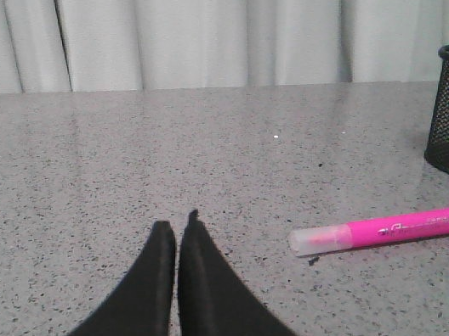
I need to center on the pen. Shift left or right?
right

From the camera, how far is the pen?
26.3 cm

